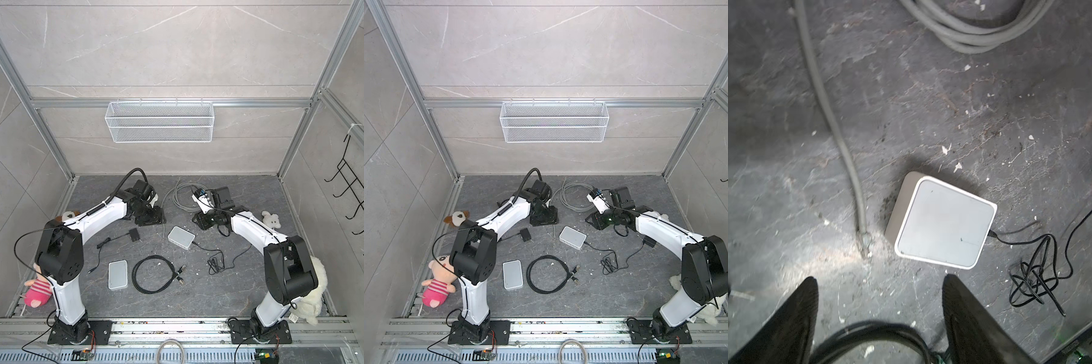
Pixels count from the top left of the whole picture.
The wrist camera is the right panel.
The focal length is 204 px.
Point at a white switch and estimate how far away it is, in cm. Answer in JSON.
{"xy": [941, 221], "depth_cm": 18.6}
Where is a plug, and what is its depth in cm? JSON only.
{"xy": [865, 244], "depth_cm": 18.7}
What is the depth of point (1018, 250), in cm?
27.4
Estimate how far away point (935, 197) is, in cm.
17.8
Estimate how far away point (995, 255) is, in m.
0.26
